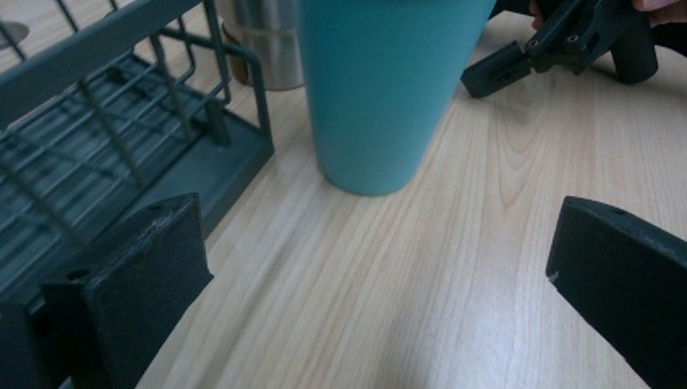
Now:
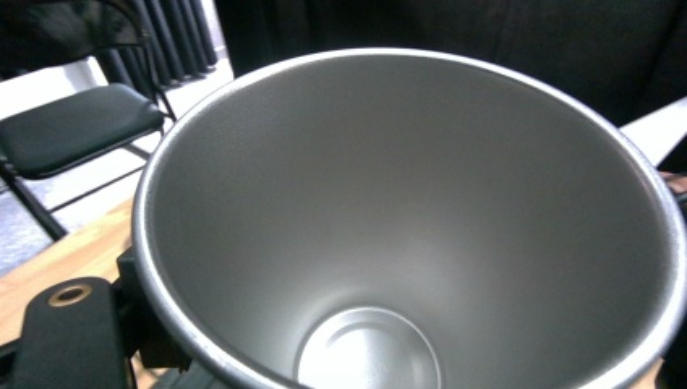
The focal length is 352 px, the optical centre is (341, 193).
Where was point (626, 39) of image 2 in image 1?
out of view
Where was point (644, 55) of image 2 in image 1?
out of view
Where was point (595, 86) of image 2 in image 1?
out of view
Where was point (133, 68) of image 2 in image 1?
out of view
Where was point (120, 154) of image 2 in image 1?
out of view
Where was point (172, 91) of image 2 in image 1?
out of view
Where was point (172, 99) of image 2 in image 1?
out of view
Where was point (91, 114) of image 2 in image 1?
out of view
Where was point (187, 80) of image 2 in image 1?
out of view
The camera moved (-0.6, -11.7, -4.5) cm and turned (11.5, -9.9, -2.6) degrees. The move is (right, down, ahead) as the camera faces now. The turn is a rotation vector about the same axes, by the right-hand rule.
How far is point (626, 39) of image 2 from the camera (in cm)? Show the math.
Same point in image 1: out of view, so can't triangulate
Estimated depth ≈ 83.4 cm
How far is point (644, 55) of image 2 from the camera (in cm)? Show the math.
Same point in image 1: out of view, so can't triangulate
Estimated depth ≈ 83.5 cm
